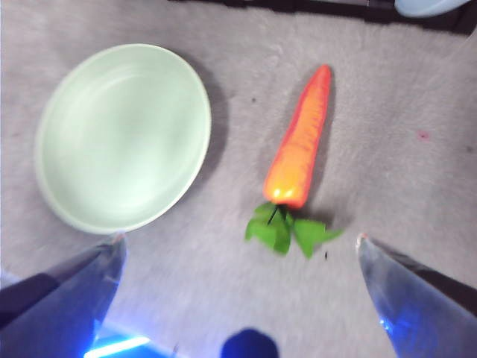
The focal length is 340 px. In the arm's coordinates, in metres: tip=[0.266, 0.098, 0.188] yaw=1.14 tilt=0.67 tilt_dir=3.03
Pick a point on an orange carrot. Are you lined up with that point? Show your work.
Orange carrot: at (288, 178)
Going straight down, the gripper lands at: (289, 257)
Error right in the image ≈ 0.006 m
Error up in the image ≈ 0.062 m
Image right, in the arm's axes = (cos(yaw), sin(yaw)) = (cos(1.14), sin(1.14)) = (0.418, 0.909)
Image up, in the arm's axes = (-sin(yaw), cos(yaw)) = (-0.909, 0.418)
Move = error right × image right + error up × image up = 0.006 × (0.418, 0.909) + 0.062 × (-0.909, 0.418) = (-0.054, 0.031) m
Target = tip + move = (0.266, 0.098) + (-0.054, 0.031) = (0.212, 0.129) m
Distance to move = √((-0.054)² + 0.031²) = 0.062 m
Lined up (within 0.02 m)? 0.062 ≥ 0.02, so no
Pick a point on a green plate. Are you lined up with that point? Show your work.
Green plate: at (123, 137)
Going straight down, the gripper lands at: (289, 257)
Error right in the image ≈ -0.176 m
Error up in the image ≈ 0.125 m
Image right, in the arm's axes = (cos(yaw), sin(yaw)) = (cos(1.14), sin(1.14)) = (0.418, 0.909)
Image up, in the arm's axes = (-sin(yaw), cos(yaw)) = (-0.909, 0.418)
Move = error right × image right + error up × image up = -0.176 × (0.418, 0.909) + 0.125 × (-0.909, 0.418) = (-0.187, -0.108) m
Target = tip + move = (0.266, 0.098) + (-0.187, -0.108) = (0.079, -0.010) m
Distance to move = √((-0.187)² + (-0.108)²) = 0.216 m
Lined up (within 0.02 m)? 0.216 ≥ 0.02, so no
